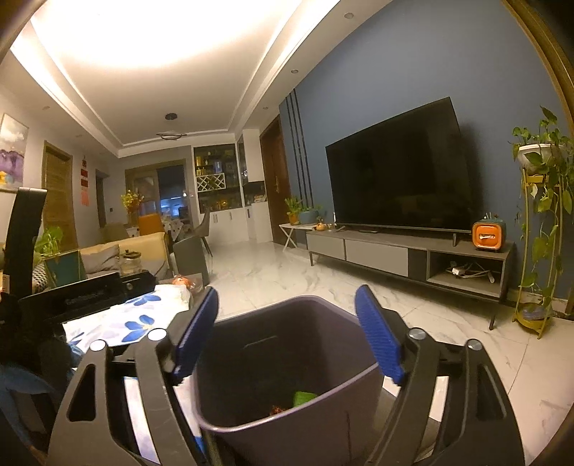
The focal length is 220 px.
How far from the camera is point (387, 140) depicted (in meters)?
1.420

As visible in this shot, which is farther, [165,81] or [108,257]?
[165,81]

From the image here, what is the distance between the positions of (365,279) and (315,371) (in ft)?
4.950

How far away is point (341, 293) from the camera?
5.246 feet

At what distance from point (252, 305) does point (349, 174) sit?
141.0cm

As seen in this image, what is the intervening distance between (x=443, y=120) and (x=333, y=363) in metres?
1.393

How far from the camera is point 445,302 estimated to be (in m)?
1.066

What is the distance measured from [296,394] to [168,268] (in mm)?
1907

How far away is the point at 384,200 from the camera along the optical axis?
1.602 meters

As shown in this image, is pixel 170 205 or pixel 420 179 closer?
pixel 420 179

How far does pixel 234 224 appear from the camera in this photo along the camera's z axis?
4917 millimetres

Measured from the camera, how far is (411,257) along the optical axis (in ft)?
3.821

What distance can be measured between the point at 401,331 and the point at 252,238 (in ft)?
15.611

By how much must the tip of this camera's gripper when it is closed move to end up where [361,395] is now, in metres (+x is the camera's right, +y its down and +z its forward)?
(0.080, 0.136, 0.053)

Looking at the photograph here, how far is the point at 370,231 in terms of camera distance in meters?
1.812

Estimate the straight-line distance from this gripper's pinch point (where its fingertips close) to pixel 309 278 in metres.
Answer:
1.973

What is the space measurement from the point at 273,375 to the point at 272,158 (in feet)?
13.369

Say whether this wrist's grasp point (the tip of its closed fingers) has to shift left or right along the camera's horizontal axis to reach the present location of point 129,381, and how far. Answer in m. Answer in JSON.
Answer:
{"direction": "left", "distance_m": 0.179}

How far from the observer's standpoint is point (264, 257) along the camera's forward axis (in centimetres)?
314.6

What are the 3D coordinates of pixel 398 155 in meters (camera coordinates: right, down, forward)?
(0.801, -0.570, 1.364)

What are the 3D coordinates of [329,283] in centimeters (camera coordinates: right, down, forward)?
(36.9, 41.0, 184.0)

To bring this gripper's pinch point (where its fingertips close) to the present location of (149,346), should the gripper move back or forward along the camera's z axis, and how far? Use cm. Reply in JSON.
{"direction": "back", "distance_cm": 6.9}

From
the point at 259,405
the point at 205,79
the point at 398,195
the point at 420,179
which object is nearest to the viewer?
the point at 259,405

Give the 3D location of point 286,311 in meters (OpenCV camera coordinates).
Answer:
(0.001, 0.135, 0.376)

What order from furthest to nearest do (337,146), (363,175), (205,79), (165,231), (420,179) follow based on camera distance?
(165,231)
(205,79)
(337,146)
(363,175)
(420,179)

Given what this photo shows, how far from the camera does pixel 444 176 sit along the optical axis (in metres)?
1.069

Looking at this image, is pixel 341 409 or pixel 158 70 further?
pixel 158 70
